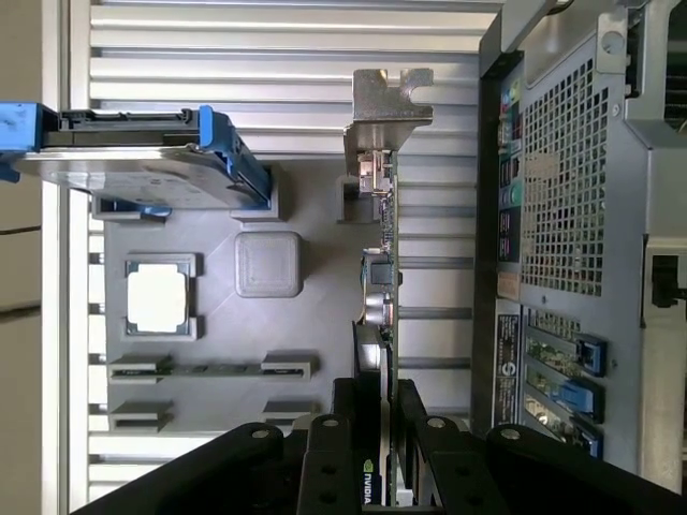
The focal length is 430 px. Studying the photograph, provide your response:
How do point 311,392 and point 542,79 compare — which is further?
point 311,392

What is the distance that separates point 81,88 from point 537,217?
1.127 feet

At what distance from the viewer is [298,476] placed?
0.104 metres

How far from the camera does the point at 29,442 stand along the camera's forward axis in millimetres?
1192

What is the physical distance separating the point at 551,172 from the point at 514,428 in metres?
0.165

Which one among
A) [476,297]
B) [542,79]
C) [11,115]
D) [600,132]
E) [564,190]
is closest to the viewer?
[11,115]

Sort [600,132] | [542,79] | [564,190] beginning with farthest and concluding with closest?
[542,79], [564,190], [600,132]

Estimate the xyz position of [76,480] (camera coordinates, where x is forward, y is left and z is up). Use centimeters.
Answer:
(33.3, 21.2, -17.3)

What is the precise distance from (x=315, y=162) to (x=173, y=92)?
124mm

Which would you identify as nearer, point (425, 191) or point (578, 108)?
point (578, 108)

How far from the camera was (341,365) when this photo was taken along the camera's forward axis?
324mm

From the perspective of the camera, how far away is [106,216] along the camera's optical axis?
0.922 feet

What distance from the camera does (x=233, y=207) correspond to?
305mm

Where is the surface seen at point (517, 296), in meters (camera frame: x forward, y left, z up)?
(0.272, -0.112, -0.022)

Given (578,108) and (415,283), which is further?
(415,283)

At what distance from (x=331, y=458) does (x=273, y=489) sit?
2.1 centimetres

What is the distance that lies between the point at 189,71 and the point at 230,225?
0.411 ft

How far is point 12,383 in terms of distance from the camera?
118.8cm

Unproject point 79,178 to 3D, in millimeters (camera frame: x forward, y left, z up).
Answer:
(212, 133, 42)

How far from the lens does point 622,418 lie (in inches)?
6.67

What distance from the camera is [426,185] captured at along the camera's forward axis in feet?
1.075

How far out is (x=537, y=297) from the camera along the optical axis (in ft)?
0.804

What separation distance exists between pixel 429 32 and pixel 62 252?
1.091 feet
